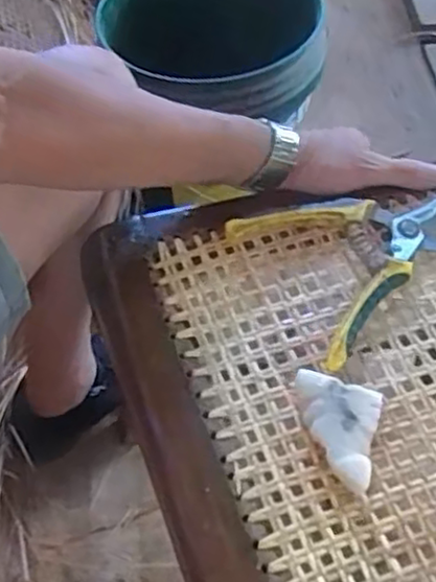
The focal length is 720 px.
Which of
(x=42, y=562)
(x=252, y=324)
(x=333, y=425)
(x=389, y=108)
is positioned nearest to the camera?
(x=333, y=425)

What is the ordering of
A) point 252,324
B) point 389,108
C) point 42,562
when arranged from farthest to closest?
point 389,108
point 42,562
point 252,324

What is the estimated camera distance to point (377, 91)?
1308 millimetres

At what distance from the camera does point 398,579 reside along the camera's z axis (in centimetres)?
44.9

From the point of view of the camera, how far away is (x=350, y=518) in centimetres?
46.6

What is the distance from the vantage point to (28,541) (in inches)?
33.79

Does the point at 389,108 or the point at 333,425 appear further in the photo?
the point at 389,108

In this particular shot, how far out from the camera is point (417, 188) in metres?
0.596

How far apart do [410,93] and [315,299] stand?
2.898ft

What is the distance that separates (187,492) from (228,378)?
0.273 ft

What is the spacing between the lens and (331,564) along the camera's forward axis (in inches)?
17.79

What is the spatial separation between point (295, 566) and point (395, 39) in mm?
1156

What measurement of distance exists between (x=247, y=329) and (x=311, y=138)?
0.572ft

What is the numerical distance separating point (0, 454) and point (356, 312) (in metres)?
0.506

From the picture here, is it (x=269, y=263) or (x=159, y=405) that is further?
(x=269, y=263)

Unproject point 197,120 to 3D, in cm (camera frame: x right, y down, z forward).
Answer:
(-1.5, -12.3, 51.9)

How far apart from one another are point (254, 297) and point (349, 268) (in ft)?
0.254

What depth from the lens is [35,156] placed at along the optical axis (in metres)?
0.456

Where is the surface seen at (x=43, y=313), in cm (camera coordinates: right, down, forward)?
(-16.3, 2.1, 67.1)

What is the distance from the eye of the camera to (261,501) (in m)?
0.471

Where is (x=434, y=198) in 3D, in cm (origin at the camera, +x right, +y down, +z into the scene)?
(17.3, -7.5, 58.4)

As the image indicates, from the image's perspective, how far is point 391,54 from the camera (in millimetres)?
1348

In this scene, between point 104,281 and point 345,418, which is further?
point 104,281
